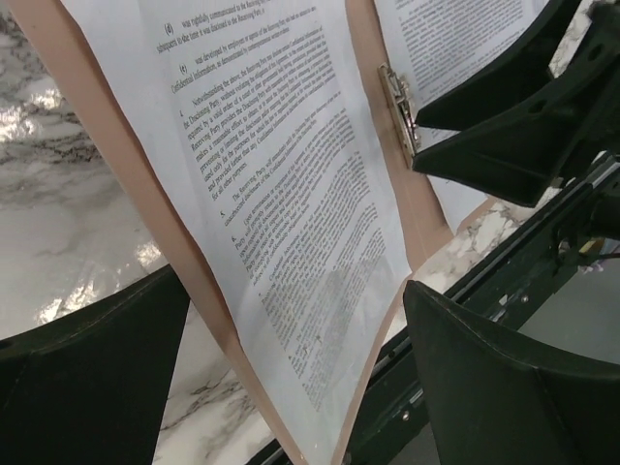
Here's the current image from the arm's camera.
From the wrist camera, does the sheet near (x=440, y=41) show up left or right of the gripper?
(a) left
(b) right
Answer:
b
From the wrist camera, does the metal clip show up left or right of the gripper?
(a) right
(b) left
Answer:
a
fingertips to the sheet near (x=440, y=41), forward component along the gripper's axis only?
(a) 56.6 in
(b) 18.6 in
(c) 32.5 in
(d) 10.7 in
Answer:
d
Along the gripper's axis, how far is the metal clip ahead of the jaws?
(a) 8.4 in
(b) 3.9 in
(c) 5.8 in
Answer:
a
